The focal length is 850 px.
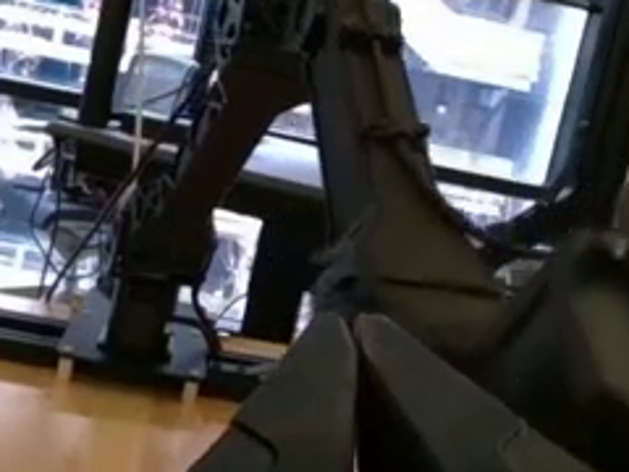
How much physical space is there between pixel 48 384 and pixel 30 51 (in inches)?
75.53

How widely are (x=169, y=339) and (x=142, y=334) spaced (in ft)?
0.075

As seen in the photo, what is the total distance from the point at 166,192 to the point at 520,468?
22.51 inches

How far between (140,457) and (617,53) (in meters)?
0.485

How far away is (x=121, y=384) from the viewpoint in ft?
2.393

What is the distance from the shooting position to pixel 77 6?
7.811ft

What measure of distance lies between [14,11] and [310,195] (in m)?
1.518

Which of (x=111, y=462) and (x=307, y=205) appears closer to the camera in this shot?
(x=111, y=462)

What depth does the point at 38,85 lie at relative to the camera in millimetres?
2416

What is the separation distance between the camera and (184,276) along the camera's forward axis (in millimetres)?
696

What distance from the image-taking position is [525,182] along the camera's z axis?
8.576 feet

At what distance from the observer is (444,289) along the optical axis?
0.360m

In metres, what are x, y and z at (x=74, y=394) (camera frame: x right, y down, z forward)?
(-0.198, 0.130, 0.689)

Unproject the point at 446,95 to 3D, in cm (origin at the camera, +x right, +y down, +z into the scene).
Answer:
(38.9, -42.0, 254.6)

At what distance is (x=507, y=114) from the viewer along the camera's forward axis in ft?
8.439

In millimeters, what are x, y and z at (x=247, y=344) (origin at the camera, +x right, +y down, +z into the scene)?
(-68, 107, 847)

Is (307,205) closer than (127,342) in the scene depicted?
No

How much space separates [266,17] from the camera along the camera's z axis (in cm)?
48.4

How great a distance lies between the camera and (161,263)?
686mm

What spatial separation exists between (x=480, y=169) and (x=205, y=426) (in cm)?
203.2
